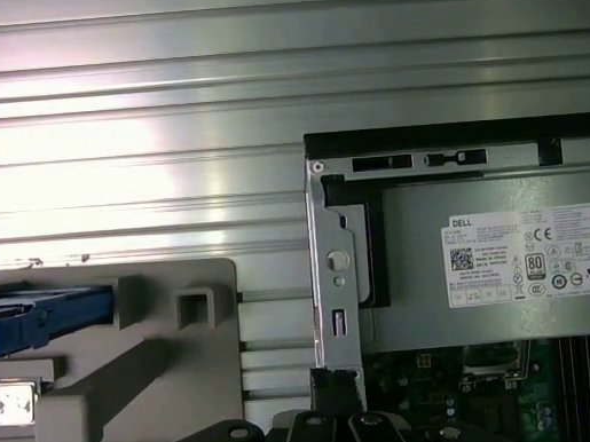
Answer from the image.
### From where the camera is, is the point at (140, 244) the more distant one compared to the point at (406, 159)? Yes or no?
Yes

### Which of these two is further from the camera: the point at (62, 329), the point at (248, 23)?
The point at (248, 23)

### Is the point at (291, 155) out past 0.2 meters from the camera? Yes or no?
Yes

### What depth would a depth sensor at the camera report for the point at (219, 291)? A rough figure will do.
Approx. 0.35 meters

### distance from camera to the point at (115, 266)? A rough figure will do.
Approx. 0.37 meters

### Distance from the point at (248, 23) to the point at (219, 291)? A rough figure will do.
Approx. 0.22 meters

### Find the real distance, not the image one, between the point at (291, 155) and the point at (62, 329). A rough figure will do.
Approx. 0.21 meters

